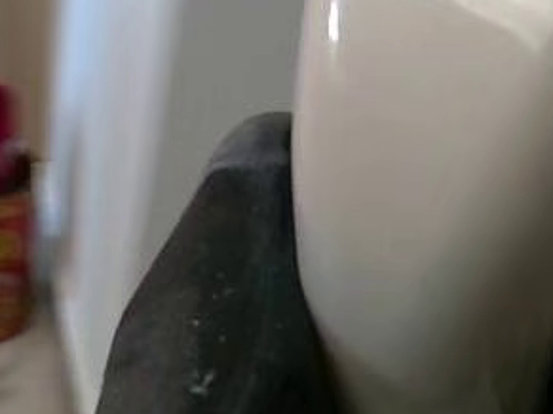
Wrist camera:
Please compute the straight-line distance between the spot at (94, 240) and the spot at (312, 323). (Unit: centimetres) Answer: I'd say 75.0 centimetres.
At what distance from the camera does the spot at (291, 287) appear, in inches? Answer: The depth is 2.5 inches.
